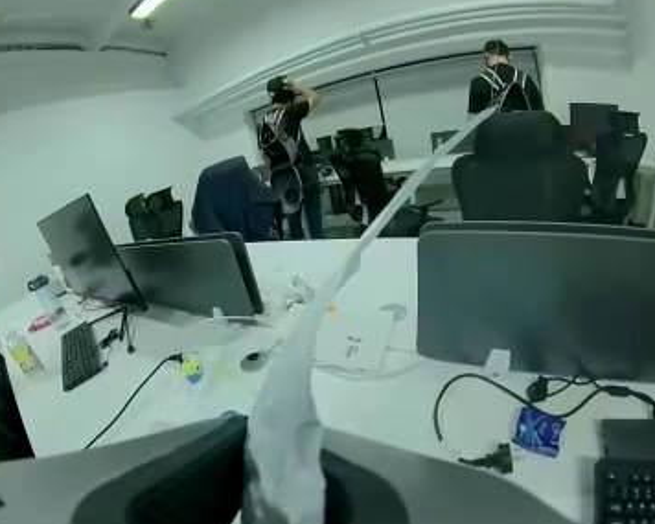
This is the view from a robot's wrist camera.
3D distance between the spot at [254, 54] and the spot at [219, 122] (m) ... 1.14
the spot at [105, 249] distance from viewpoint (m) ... 0.58
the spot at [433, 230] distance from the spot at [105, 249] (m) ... 0.75
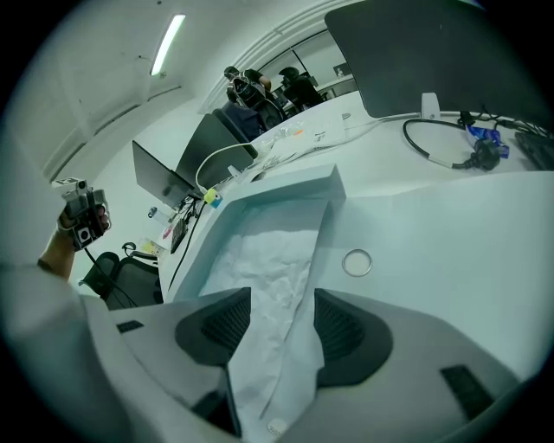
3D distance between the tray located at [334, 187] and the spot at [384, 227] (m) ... 0.07
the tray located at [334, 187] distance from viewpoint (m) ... 0.14
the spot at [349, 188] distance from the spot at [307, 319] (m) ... 0.17
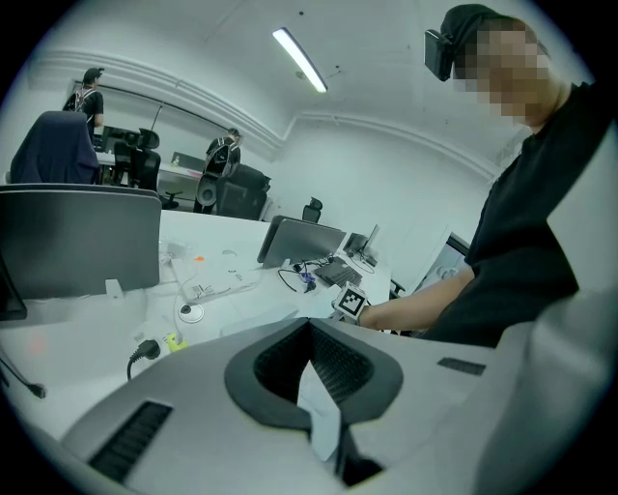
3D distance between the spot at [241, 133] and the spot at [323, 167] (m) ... 2.01
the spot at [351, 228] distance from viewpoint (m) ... 2.59
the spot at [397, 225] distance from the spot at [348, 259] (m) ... 1.36
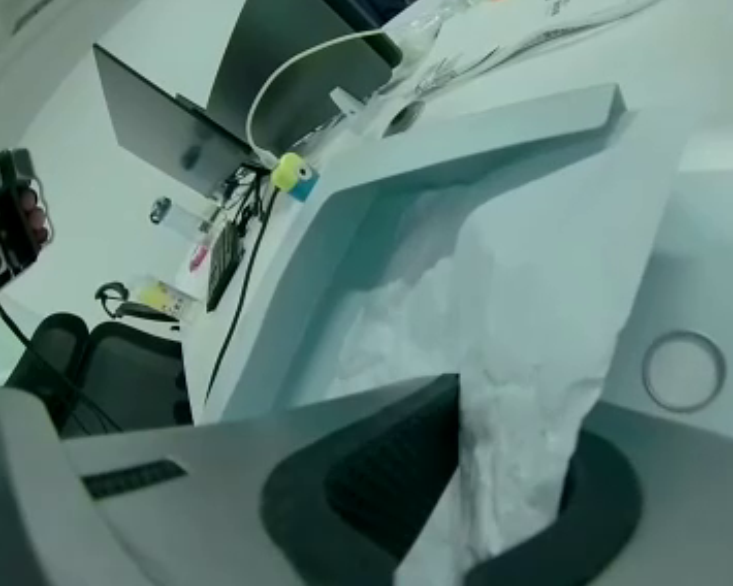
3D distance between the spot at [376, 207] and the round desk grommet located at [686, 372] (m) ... 0.22
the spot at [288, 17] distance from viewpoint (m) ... 0.35
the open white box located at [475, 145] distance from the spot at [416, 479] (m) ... 0.12
